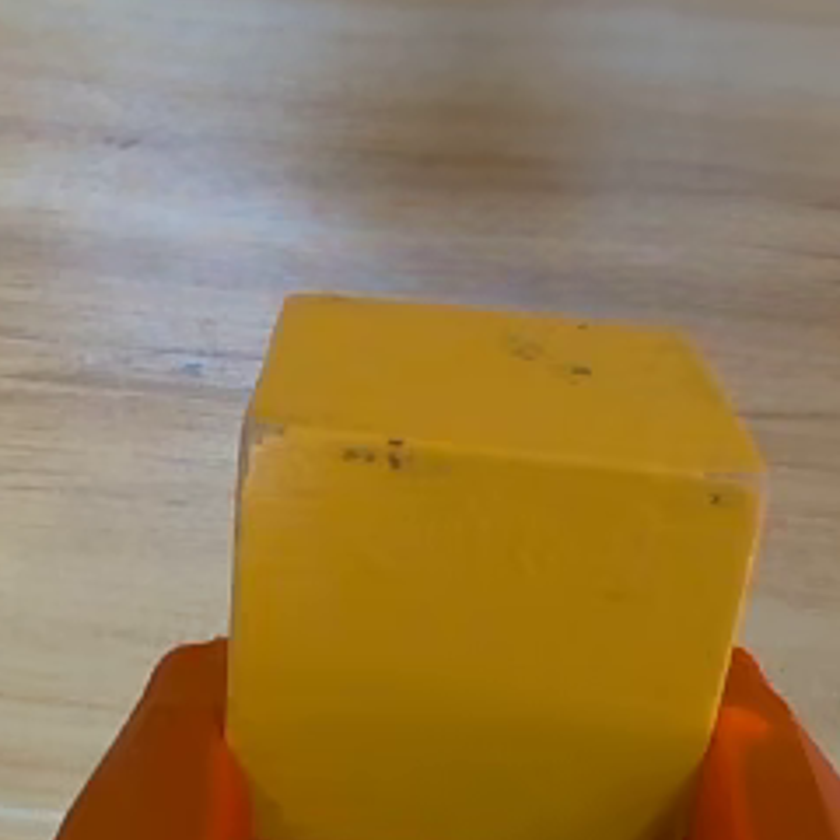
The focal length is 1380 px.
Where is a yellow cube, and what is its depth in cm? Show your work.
Pixel: (502, 512)
Edge pixels: (235, 563), (740, 611)
Apparent size = √((740 − 235)² + (611 − 563)²) = 507 px
Physical size ≈ 4.3 cm
Depth = focal length × physical size / apparent size = 1380 × 4.3 / 507 = 11.7 cm
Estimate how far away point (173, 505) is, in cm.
25.3
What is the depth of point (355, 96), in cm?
21.7
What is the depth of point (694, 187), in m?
0.22
